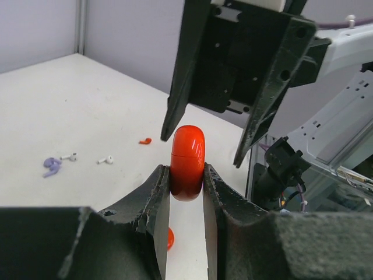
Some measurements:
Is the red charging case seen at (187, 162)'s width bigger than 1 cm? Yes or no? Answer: yes
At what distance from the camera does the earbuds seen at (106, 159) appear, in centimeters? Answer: about 48.0 cm
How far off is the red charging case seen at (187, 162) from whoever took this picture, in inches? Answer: about 5.1 in
